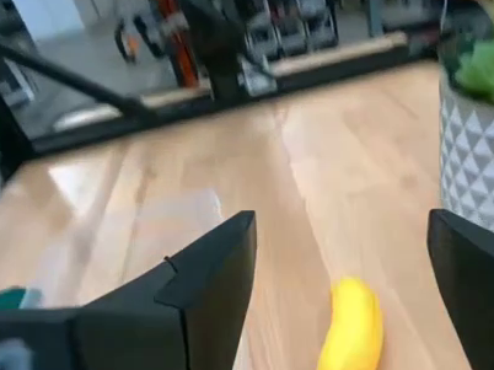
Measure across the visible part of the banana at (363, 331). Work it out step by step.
True size ≈ 3.7 cm
Edges: (329, 325), (383, 335)
Apparent size = sqrt((383 - 329)^2 + (335 - 325)^2) = 55 px
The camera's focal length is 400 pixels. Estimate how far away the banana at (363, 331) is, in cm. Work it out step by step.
Depth = focal length * true size / apparent size = 400 * 3.7 / 55 = 26.9 cm
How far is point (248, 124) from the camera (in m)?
0.628
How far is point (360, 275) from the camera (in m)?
0.335
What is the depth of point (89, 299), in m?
0.368
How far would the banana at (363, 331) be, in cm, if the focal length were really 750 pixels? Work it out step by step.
Depth = focal length * true size / apparent size = 750 * 3.7 / 55 = 50.5 cm
